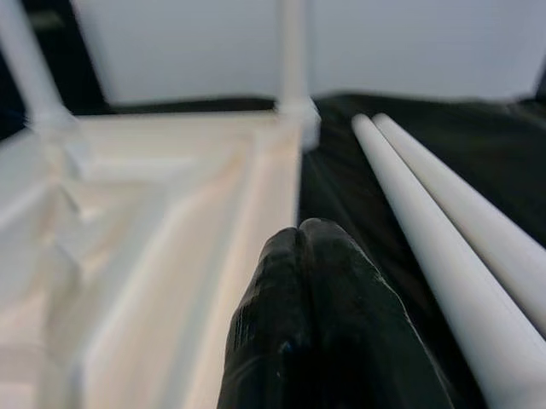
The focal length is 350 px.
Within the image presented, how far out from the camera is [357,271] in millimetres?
66

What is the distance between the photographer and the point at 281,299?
6.2 cm

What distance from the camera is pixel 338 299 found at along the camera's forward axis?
0.061 metres

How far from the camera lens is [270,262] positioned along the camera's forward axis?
71mm

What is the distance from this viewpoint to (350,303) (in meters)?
0.060

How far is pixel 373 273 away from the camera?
0.068 m

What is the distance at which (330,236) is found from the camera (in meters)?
0.078

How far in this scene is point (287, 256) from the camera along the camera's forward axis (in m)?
0.073
